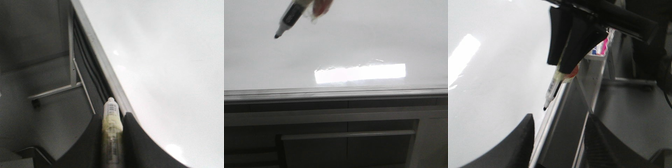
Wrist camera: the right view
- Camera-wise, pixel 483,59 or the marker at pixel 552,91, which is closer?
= marker at pixel 552,91
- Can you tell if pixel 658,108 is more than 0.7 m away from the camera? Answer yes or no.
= Yes
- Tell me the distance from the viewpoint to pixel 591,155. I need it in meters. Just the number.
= 0.097
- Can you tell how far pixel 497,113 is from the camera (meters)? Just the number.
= 0.335
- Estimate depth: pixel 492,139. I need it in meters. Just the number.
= 0.315
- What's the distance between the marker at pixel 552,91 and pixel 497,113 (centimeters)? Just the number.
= 15.5
